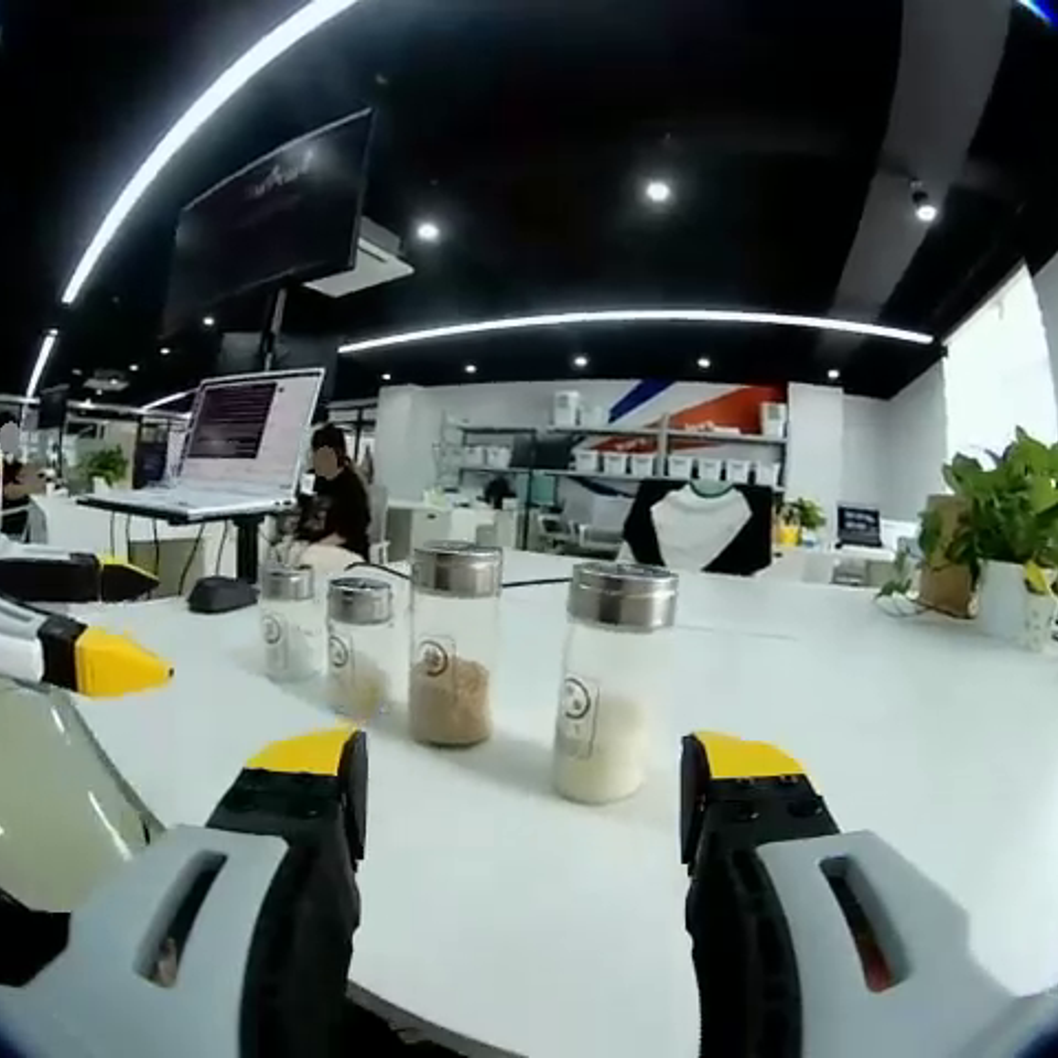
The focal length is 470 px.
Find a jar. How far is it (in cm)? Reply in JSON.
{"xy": [452, 574], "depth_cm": 25.4}
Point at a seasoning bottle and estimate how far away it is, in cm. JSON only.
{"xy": [360, 600], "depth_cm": 28.5}
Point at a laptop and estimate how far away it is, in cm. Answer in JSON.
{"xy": [247, 435], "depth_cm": 76.4}
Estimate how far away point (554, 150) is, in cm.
207.2
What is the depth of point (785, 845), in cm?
5.1
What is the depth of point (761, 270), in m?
2.974
